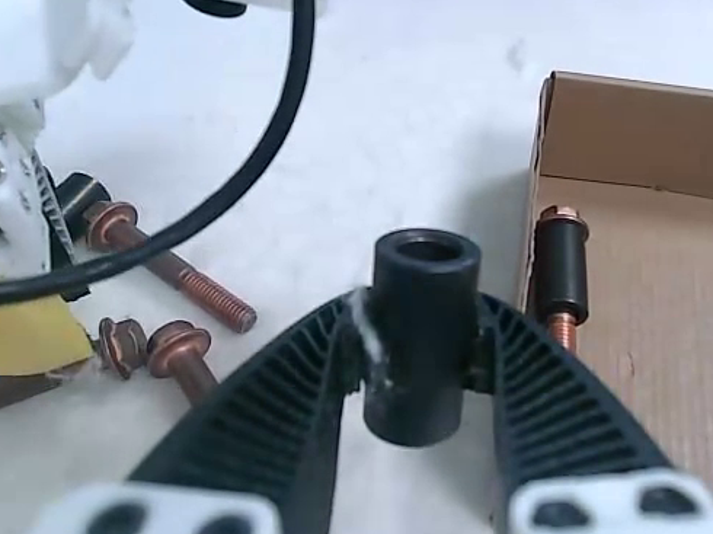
Width of the sleeve near (x=424, y=290) please.
about 22 mm
Please, the length of the sleeve near (x=424, y=290)?
about 42 mm
